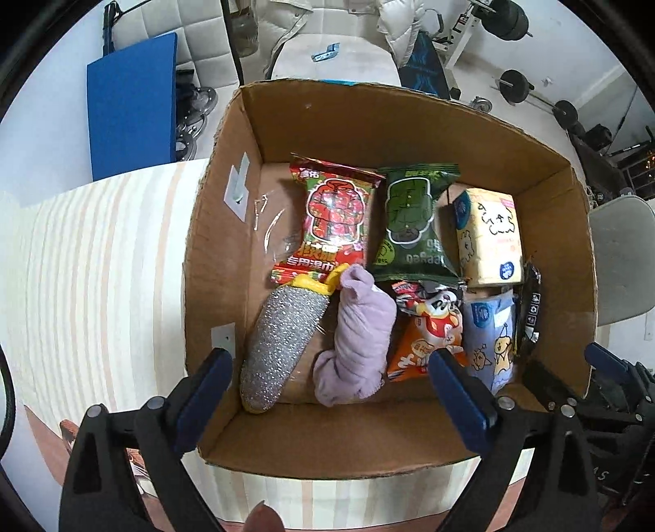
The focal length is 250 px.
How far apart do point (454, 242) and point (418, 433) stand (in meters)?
0.19

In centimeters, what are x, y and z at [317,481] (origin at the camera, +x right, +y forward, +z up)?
(-1.3, 21.1, -22.7)

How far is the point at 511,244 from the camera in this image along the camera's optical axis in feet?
0.63

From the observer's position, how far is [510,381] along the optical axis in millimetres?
222

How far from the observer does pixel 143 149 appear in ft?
1.50

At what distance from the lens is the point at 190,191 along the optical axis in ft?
0.77

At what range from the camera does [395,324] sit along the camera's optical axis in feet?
0.69

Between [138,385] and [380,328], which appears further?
[138,385]

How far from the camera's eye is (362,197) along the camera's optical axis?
0.20m

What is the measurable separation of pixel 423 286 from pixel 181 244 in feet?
0.78

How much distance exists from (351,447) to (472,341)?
0.14 m

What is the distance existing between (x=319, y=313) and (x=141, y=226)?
0.23 meters

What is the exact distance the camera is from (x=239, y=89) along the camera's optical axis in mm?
131

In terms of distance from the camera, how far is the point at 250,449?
126mm

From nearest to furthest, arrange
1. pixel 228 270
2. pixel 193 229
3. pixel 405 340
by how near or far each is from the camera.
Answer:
pixel 193 229
pixel 228 270
pixel 405 340

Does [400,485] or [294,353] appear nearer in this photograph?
[294,353]

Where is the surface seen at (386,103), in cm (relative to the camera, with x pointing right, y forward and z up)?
(4.1, 14.9, 12.8)
